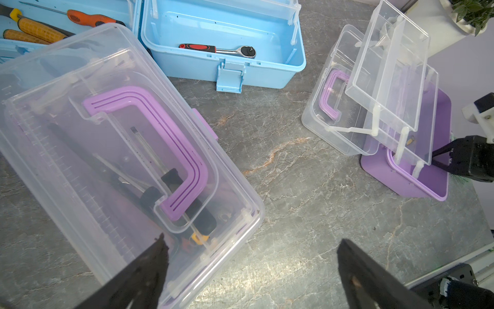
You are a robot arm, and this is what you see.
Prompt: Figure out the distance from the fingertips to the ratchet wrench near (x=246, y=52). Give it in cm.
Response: 35.7

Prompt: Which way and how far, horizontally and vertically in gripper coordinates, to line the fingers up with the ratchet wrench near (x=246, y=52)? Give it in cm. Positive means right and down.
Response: (-0.4, -10.0)

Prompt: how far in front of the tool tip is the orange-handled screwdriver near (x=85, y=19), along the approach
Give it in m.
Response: 0.281

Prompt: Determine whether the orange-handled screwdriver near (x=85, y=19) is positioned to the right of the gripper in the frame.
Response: no

